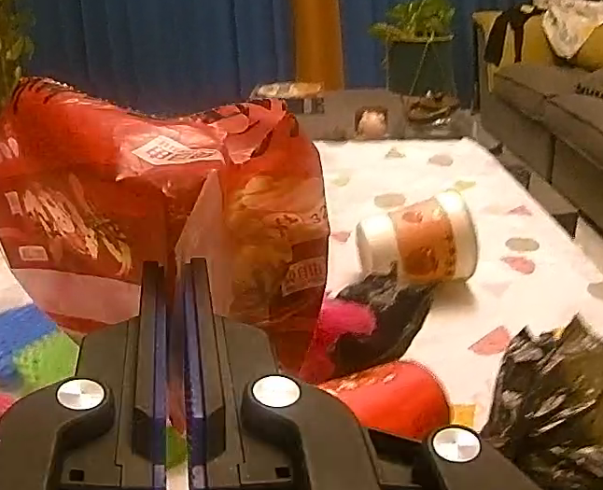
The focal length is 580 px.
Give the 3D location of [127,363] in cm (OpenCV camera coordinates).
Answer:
(-2.9, 2.1, 9.5)

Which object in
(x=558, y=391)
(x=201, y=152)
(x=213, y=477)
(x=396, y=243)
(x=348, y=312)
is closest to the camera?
(x=213, y=477)

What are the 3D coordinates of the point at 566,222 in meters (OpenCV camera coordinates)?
(0.568, -0.025, 1.145)

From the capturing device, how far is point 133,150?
0.130m

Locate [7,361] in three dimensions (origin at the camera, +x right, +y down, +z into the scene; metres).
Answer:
(-0.188, 0.084, 0.342)

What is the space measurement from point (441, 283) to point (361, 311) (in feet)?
0.629

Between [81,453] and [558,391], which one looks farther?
[558,391]

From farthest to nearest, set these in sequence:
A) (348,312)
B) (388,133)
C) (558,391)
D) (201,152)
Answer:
(388,133), (348,312), (558,391), (201,152)

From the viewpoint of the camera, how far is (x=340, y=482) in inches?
2.82

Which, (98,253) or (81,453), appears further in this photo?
(98,253)

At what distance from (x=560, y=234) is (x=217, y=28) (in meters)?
3.094

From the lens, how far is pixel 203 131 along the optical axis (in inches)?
5.46

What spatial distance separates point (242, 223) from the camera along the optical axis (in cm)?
13.3

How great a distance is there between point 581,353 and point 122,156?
0.712 feet

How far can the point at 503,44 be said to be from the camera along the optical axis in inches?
105.61

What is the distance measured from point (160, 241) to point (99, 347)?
0.034 m

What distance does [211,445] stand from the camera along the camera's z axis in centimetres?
8.1

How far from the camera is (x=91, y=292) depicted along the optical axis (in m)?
0.139

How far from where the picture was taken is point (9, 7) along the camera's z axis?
2250 millimetres

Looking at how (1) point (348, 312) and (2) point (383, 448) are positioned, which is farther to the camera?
(1) point (348, 312)

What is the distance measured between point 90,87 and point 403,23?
246.1cm

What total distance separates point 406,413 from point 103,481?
0.217 metres

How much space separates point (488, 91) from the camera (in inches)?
108.67
